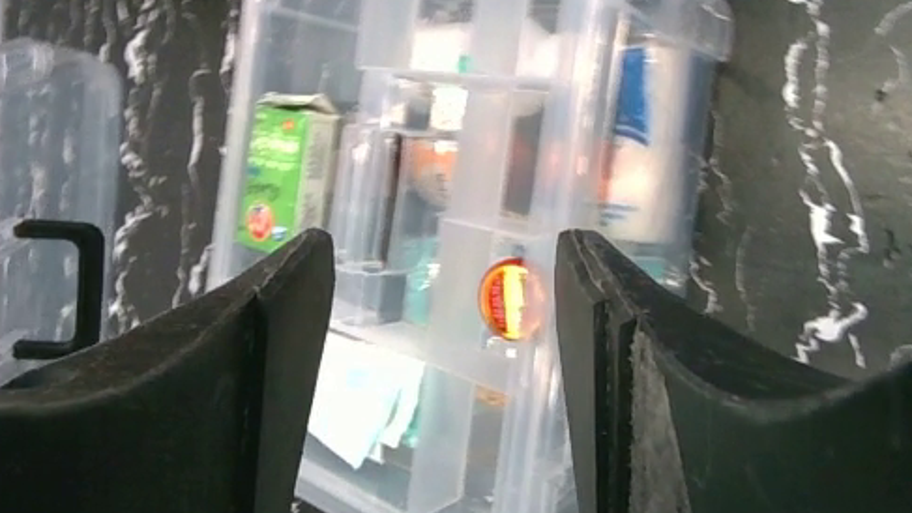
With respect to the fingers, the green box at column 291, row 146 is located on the left.
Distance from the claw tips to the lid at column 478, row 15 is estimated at 10.6 cm.
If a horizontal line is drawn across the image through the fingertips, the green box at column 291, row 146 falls above it.
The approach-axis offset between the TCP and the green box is 10.0 cm.
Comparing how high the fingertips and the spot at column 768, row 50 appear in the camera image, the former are lower.
